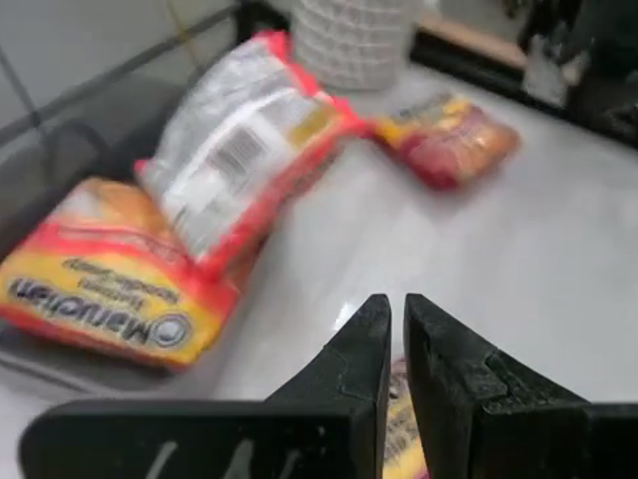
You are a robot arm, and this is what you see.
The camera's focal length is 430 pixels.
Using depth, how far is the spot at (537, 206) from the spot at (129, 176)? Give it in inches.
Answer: roughly 14.2 inches
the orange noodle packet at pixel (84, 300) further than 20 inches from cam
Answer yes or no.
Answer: no
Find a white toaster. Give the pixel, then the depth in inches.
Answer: No white toaster in view, so I can't say.
